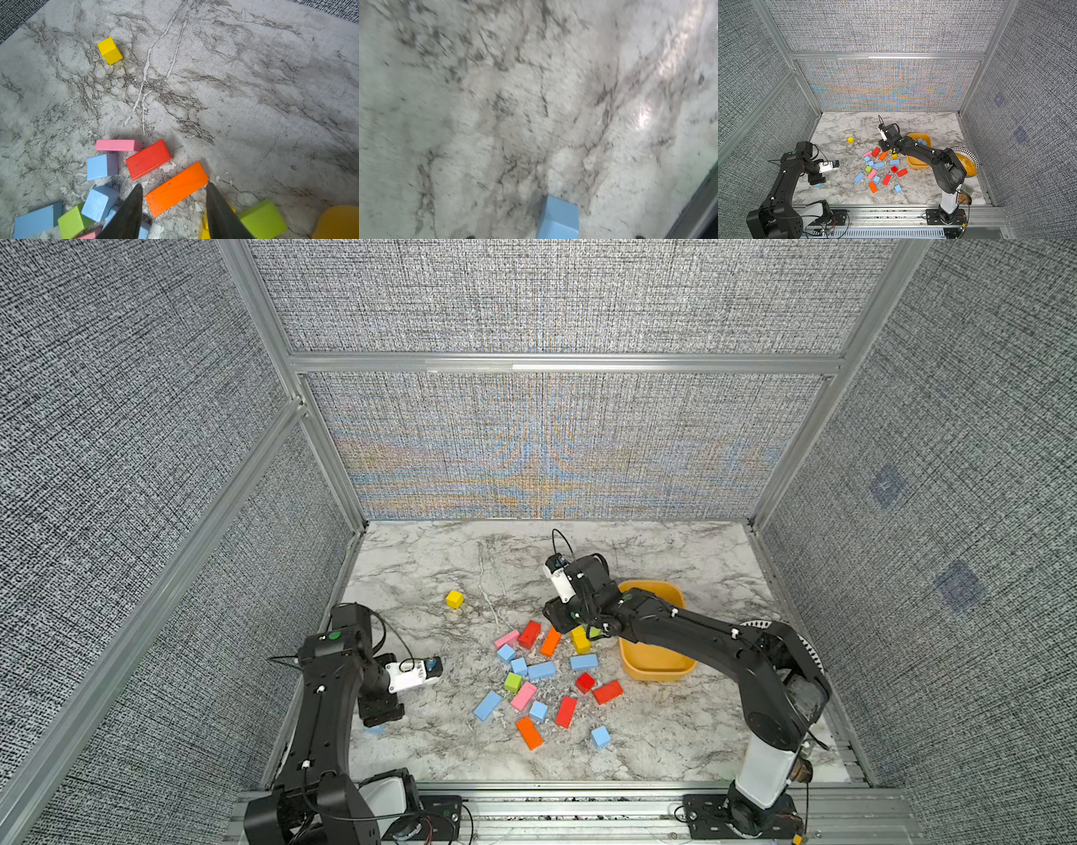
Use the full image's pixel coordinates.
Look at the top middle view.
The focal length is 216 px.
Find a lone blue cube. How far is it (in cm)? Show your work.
Pixel: (557, 230)
Endpoints: (539, 220), (579, 233)
Span in pixels = sqrt((579 - 539)^2 + (233 - 220)^2) = 42 px
Real span ≈ 3.4 cm
Depth = focal length * real span / span in pixels = 216 * 3.4 / 42 = 17.5 cm
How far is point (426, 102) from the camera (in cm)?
17.8
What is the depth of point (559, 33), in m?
0.153
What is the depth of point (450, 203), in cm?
20.9
